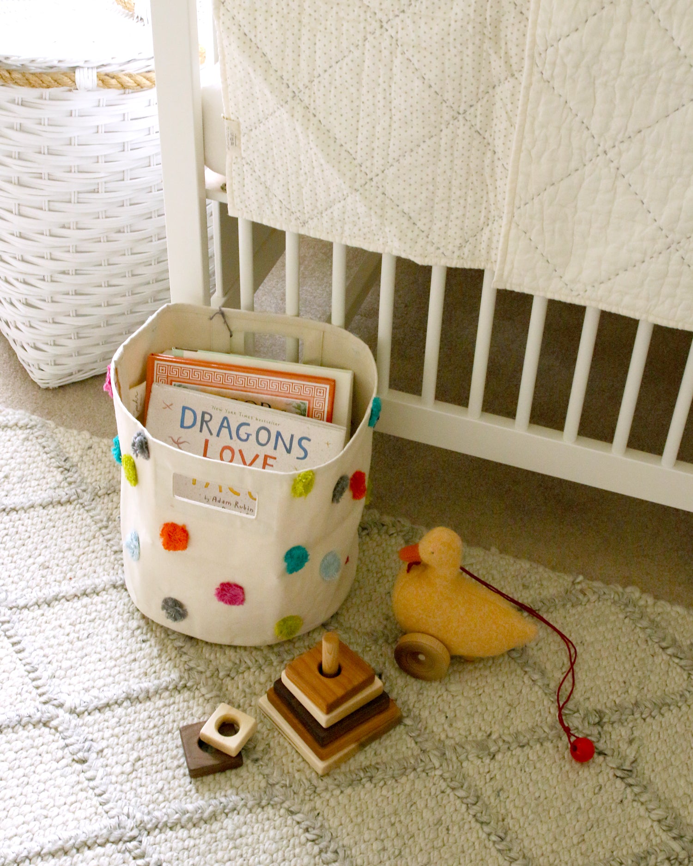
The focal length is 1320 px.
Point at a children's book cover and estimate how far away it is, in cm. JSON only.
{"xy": [240, 430], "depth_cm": 149.8}
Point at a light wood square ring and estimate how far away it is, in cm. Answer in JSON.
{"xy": [235, 738], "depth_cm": 137.8}
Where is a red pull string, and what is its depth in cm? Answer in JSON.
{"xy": [574, 742], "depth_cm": 140.7}
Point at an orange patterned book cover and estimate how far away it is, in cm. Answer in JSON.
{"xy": [245, 384], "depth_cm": 154.1}
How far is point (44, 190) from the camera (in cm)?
170.5
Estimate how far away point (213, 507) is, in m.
1.390
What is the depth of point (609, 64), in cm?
127.6
